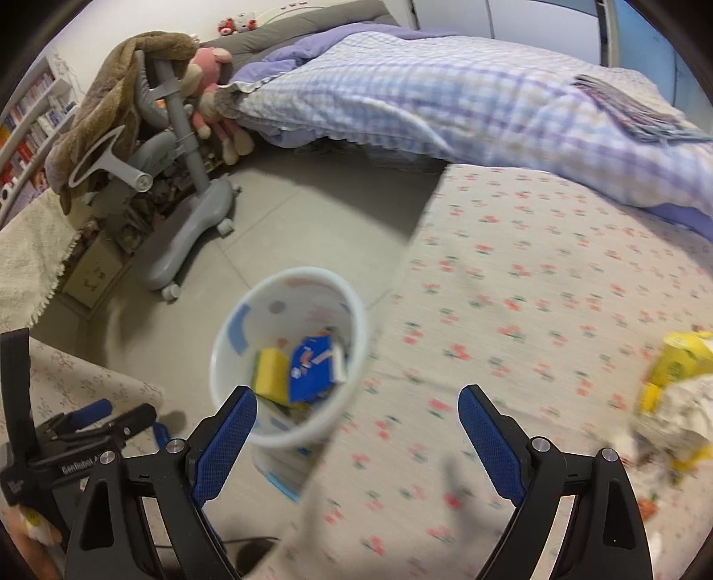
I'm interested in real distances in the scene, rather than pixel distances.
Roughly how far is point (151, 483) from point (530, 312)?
25.2 centimetres

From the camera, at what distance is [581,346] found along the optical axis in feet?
0.55

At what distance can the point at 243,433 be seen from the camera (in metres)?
0.09

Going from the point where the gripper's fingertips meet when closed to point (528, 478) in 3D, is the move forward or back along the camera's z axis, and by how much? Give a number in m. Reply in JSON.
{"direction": "back", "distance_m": 0.073}

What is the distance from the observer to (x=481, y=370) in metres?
0.19

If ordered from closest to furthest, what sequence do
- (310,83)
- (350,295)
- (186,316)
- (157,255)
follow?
(350,295) < (310,83) < (186,316) < (157,255)

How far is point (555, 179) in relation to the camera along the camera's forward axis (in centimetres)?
26.2

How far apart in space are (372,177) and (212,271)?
64.7cm

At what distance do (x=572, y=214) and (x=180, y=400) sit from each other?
0.91m

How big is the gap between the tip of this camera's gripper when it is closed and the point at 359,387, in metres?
0.09

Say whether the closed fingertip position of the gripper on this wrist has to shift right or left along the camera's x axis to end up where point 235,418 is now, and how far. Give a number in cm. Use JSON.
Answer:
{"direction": "left", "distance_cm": 4.5}

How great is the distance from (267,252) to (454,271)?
701 mm

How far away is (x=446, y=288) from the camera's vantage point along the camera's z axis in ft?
0.77

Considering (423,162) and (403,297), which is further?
(423,162)

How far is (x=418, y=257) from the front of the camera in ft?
0.87

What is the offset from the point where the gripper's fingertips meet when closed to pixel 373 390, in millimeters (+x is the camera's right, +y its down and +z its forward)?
(10, 23, 80)

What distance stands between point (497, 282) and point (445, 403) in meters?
0.12

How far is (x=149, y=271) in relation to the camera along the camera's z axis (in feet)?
2.65

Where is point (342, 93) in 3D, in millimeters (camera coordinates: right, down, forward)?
(-39, -542, 515)

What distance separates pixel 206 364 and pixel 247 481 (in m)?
0.34

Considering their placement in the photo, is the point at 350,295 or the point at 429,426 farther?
the point at 350,295

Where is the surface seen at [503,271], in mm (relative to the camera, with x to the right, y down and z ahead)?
(130, -38, 222)

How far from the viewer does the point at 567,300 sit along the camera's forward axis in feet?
0.62

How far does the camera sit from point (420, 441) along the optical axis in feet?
0.57

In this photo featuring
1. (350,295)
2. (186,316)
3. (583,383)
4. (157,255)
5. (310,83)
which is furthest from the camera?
(157,255)

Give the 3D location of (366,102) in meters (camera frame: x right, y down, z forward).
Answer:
(0.017, -0.469, 0.476)

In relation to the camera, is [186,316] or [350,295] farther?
[186,316]
